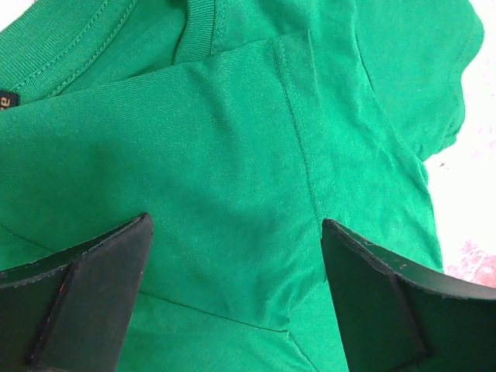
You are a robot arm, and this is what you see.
> Along the gripper's forward direction, how far do the fingertips have left to the green cloth at 243,122?
[A] 323 mm [B] 180 mm [C] 56 mm [D] 100 mm
[C]
> Would the tool's pointing direction hit within 39 mm of the green cloth at 243,122?
[A] No [B] Yes
[B]
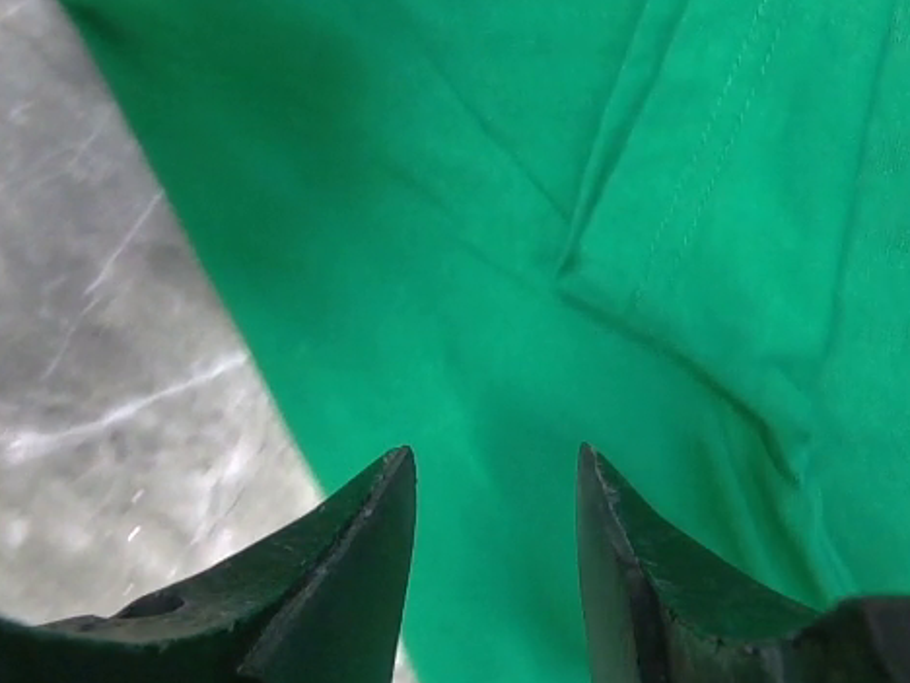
> Along the gripper's forward direction, how far do the fingertips have left to the green cloth at 739,201?
[A] 30 mm [B] 61 mm
[B]
